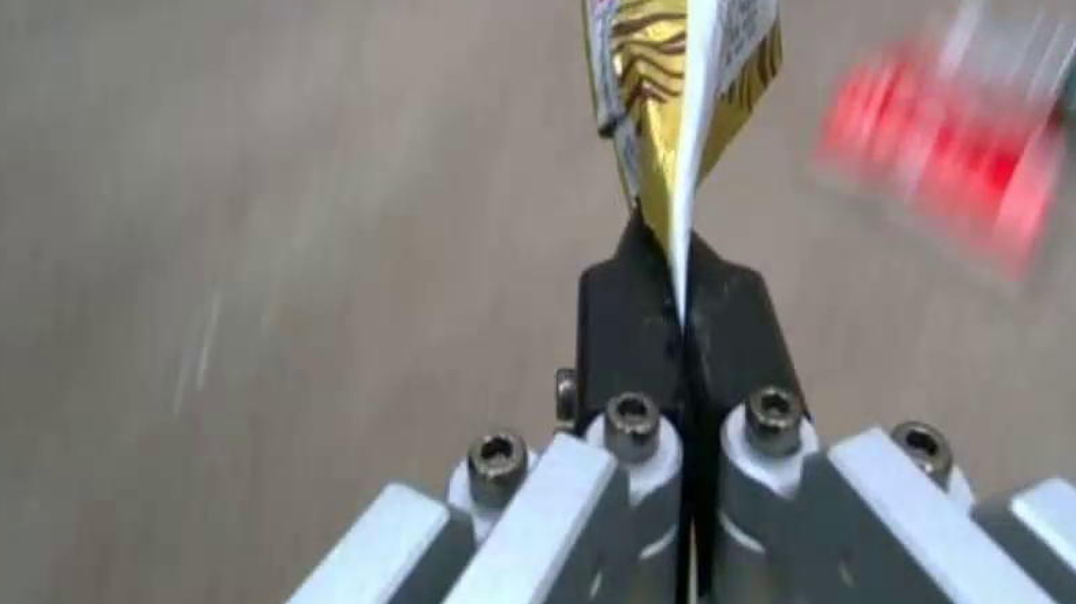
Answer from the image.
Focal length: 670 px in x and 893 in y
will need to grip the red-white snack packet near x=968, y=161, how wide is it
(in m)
approx. 0.106 m

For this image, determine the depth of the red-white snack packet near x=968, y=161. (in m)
approx. 0.486 m

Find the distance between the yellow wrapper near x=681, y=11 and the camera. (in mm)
approx. 131 mm

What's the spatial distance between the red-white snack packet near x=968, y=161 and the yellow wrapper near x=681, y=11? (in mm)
approx. 437 mm

